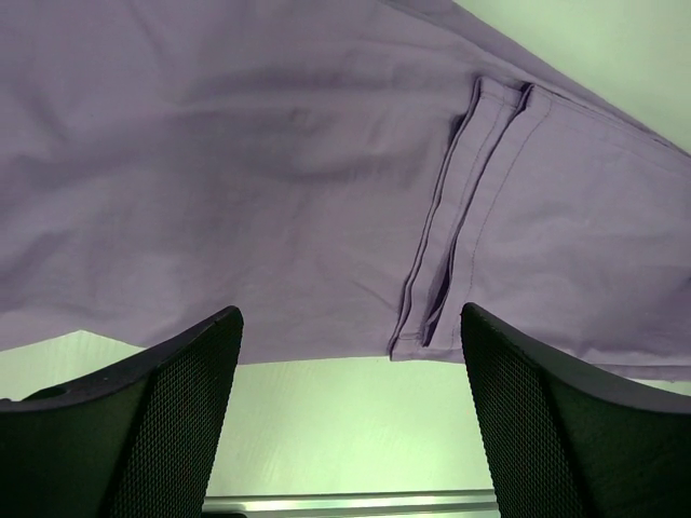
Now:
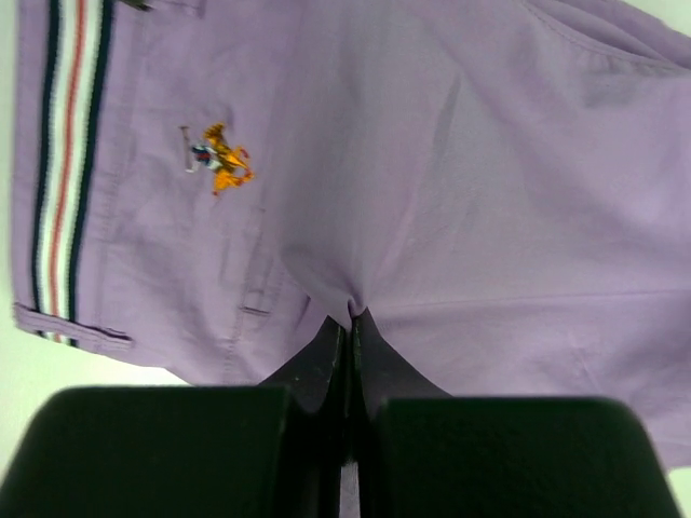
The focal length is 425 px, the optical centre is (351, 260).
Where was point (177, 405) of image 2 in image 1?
on the gripper
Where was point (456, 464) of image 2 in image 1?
on the gripper
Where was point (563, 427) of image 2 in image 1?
on the gripper
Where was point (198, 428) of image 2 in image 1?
on the gripper
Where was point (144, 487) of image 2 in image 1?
on the gripper
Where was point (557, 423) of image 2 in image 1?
on the gripper
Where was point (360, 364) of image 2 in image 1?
on the gripper
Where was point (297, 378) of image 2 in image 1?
on the gripper
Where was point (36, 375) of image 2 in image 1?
out of view
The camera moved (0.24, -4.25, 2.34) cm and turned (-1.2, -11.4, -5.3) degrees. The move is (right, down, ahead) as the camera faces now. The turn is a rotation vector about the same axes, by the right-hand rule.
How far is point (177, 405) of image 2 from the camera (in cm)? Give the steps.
In image 1: it moves with the camera, so can't triangulate
Estimated depth ≈ 3.4 cm
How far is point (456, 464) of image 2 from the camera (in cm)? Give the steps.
In image 1: it moves with the camera, so can't triangulate
Estimated depth ≈ 3.0 cm
